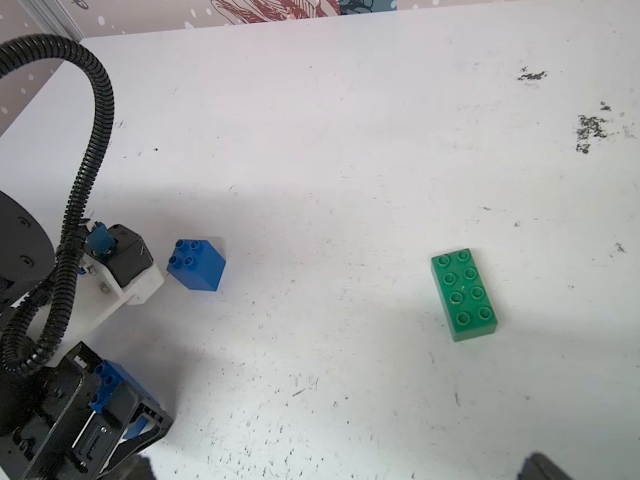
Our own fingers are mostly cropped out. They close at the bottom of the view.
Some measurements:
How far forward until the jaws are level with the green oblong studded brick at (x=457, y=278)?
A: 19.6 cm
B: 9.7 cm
A
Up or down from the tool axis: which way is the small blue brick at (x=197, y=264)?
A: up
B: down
B
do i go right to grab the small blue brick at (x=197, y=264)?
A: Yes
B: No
B
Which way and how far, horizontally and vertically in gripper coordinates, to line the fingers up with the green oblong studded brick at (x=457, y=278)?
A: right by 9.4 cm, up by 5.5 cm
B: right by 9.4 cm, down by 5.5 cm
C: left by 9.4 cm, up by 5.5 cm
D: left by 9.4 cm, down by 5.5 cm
B
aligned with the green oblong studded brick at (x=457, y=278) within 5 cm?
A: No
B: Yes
A
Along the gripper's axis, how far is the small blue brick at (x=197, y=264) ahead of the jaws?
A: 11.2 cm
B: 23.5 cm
B
